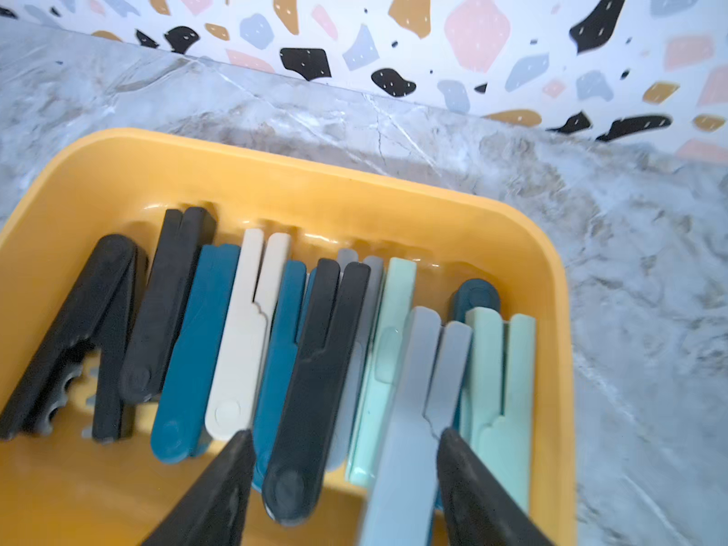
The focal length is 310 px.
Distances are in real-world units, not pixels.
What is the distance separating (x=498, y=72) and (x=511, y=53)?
0.060 ft

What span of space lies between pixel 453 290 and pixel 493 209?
0.244 ft

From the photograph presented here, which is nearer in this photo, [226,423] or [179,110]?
[226,423]

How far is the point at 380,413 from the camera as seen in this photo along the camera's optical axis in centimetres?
19.4

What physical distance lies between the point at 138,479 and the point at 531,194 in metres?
0.382

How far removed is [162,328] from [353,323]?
13.7 cm

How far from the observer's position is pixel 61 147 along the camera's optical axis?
28.8 cm

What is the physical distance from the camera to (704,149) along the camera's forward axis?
0.327m

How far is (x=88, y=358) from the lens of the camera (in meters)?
0.215

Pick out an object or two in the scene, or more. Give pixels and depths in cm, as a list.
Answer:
- light grey pliers (412,426): 16.9 cm

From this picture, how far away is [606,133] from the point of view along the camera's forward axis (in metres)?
0.336

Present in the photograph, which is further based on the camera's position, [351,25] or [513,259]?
[351,25]

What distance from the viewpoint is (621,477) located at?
224 mm

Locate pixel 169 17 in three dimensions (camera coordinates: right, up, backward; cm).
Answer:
(-21.1, 25.9, -31.7)

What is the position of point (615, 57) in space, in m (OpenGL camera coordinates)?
(0.215, 0.173, -0.274)

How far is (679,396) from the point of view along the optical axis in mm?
244

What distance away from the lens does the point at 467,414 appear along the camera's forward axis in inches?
7.12

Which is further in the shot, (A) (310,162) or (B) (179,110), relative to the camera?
(B) (179,110)
